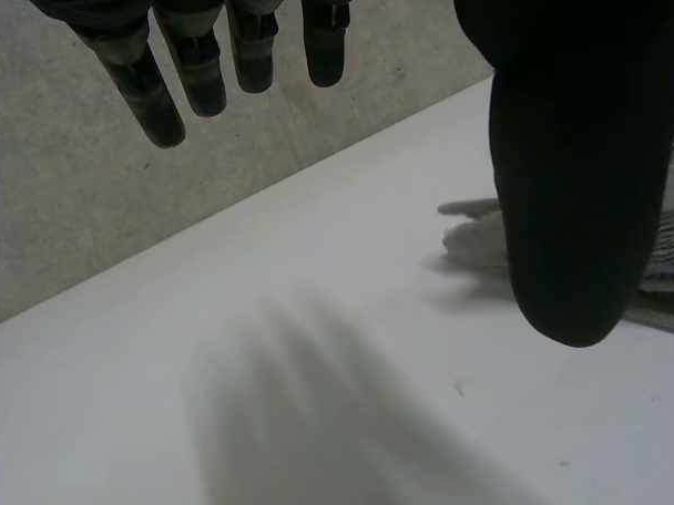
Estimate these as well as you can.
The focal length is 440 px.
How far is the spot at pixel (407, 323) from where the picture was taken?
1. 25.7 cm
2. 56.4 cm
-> 1
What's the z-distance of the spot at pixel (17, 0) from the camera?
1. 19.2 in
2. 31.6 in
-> 1
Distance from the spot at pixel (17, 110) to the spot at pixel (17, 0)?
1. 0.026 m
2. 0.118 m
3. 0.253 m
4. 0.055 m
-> 2
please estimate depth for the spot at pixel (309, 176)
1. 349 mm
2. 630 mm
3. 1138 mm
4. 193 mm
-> 2
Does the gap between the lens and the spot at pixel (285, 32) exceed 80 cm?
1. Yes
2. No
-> 2
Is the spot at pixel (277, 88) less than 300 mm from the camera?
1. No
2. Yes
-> 1
